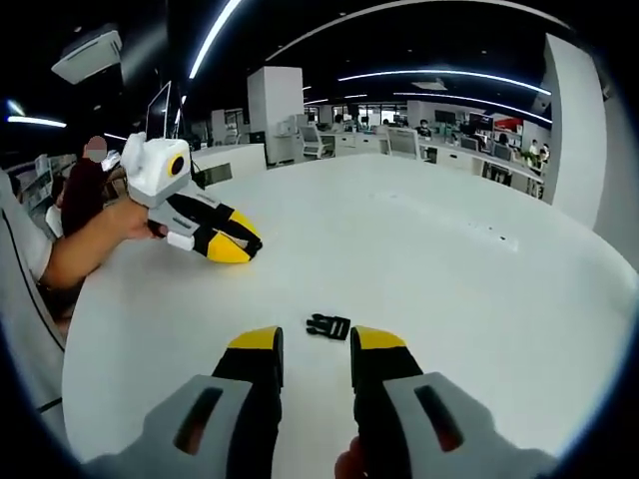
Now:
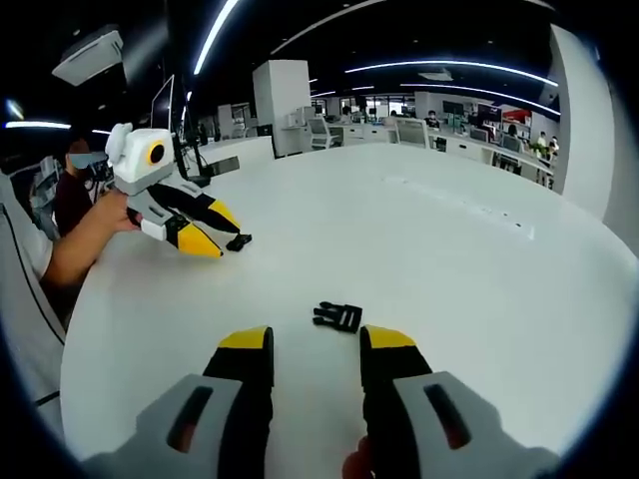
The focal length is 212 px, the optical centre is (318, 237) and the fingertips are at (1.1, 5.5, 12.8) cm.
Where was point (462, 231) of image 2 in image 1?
[449, 246]
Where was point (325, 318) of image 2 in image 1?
[318, 329]
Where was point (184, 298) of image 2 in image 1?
[191, 304]
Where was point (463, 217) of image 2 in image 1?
[452, 231]
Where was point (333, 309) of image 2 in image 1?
[324, 320]
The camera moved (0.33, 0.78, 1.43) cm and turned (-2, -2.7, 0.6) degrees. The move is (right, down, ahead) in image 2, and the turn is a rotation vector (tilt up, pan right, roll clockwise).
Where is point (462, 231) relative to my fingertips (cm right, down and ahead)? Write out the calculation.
In image 1: (449, 246)
Lens distortion: too large to triangulate
Depth ≈ 21.9 cm
Right of the camera ≈ 18.0 cm
Down from the camera ≈ -0.9 cm
Offset = (right, down, depth) - fingertips = (18.0, -0.9, 21.9) - (1.1, 5.5, 12.8) = (16.9, -6.4, 9.1) cm
Is that point where the fingertips would close? no
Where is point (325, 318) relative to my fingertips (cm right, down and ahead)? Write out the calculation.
In image 1: (318, 329)
Lens distortion: small
Corrected for the turn = (318, 329) rotated by (2, 2.7, -0.6) degrees = (329, 320)
Parallax in x = 329 - 325 = 4 px, too small to triangulate
Depth ≈ 13.8 cm
Right of the camera ≈ 0.5 cm
Down from the camera ≈ 5.6 cm
Offset = (right, down, depth) - fingertips = (0.5, 5.6, 13.8) - (1.1, 5.5, 12.8) = (-0.6, 0.1, 1.0) cm
Is that point where the fingertips would close? maybe
